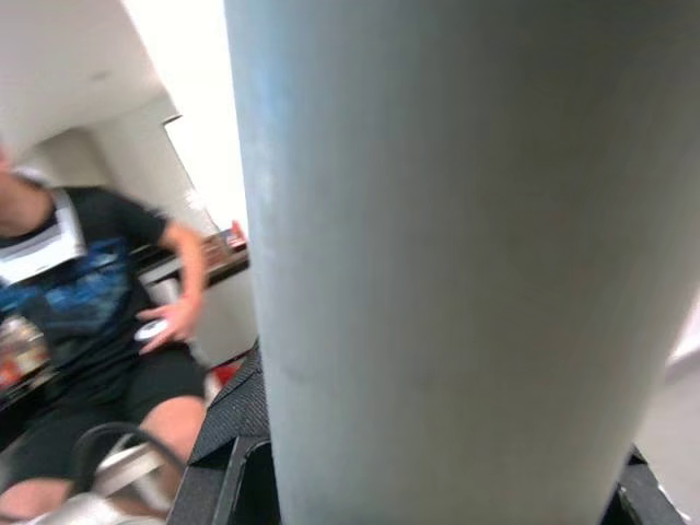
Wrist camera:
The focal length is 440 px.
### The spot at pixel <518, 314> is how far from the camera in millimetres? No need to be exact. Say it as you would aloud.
Forty-eight millimetres.

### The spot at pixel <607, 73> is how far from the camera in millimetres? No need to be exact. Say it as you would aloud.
Forty-two millimetres.

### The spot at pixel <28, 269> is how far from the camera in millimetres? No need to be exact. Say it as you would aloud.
Nine hundred eighty-two millimetres.

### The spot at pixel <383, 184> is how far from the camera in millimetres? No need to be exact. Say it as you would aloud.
Forty-seven millimetres.

